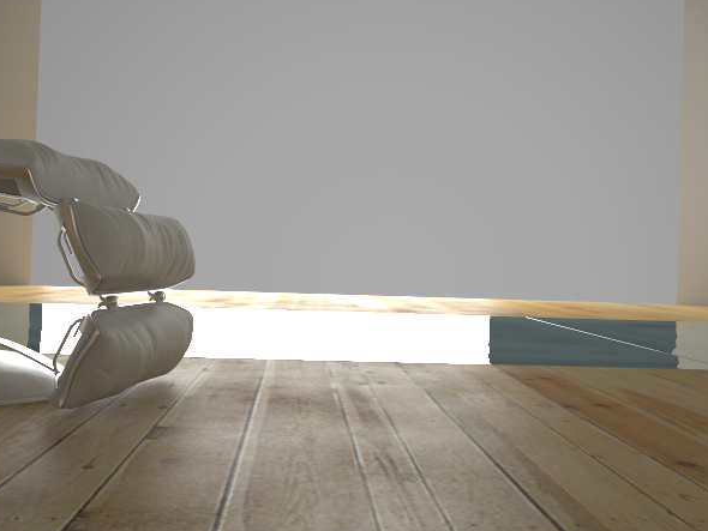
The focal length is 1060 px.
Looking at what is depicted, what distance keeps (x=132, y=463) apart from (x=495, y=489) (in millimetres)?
396

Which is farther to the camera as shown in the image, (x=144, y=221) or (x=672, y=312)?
(x=672, y=312)

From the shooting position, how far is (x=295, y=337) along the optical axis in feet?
10.4

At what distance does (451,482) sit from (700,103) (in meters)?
7.05

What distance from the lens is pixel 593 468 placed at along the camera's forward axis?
1.22 m

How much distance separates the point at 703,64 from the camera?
760 centimetres

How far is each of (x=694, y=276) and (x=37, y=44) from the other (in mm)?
4913

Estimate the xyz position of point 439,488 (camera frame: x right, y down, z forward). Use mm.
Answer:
(87, 226, 1083)

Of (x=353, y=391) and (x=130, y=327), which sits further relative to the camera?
(x=353, y=391)

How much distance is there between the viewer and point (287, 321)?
3.95 m

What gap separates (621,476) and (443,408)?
544 millimetres

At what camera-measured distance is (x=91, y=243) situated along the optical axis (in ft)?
4.85

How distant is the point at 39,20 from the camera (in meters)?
7.40

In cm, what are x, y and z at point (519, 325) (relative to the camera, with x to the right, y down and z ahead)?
(65, 24, 418)

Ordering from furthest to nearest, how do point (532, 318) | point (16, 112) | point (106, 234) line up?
point (16, 112) → point (532, 318) → point (106, 234)

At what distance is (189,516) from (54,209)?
69 cm

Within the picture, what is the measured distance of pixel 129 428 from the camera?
1.41 meters

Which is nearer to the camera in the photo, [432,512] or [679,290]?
[432,512]

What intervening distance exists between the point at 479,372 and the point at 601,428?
0.77 meters

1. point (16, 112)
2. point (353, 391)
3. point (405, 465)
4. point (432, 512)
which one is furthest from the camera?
point (16, 112)

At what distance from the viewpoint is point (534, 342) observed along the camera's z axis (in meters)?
3.26

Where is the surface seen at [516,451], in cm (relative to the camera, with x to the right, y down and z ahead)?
(20, 23, 131)

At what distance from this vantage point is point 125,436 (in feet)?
4.41
